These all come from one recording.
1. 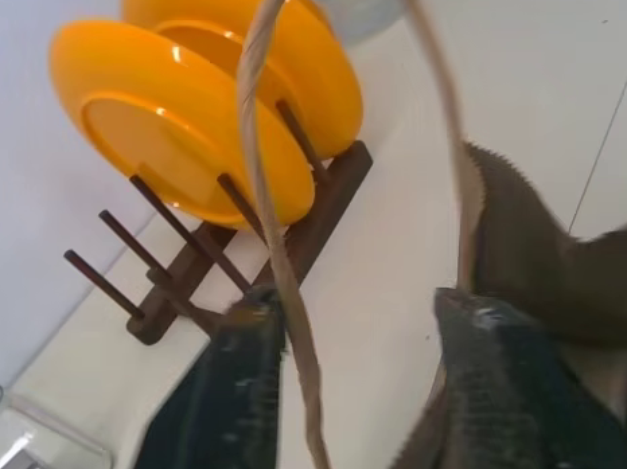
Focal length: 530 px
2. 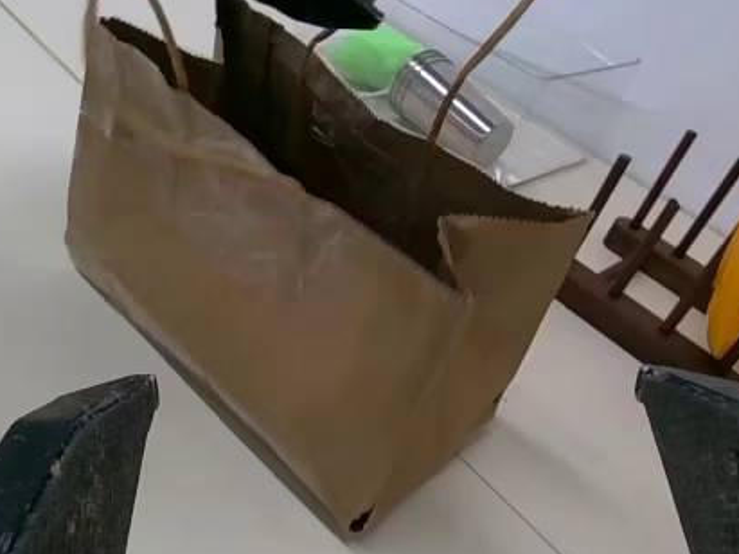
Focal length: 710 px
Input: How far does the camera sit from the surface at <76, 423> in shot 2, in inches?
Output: 2.9 inches
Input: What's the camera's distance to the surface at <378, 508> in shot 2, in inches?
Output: 10.6 inches
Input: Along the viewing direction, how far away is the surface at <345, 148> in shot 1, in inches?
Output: 15.8 inches
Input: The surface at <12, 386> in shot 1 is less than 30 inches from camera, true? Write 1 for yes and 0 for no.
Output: 1
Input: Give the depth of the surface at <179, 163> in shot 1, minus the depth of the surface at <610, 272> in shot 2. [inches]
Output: -5.9 inches
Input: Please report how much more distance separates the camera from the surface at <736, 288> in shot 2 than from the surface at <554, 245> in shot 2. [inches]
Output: 5.1 inches
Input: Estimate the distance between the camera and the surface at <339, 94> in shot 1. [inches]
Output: 14.0 inches
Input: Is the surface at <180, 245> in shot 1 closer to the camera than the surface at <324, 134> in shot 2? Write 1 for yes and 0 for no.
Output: 0
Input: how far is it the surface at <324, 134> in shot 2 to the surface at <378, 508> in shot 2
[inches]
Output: 6.0 inches
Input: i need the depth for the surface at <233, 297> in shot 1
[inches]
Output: 15.2 inches
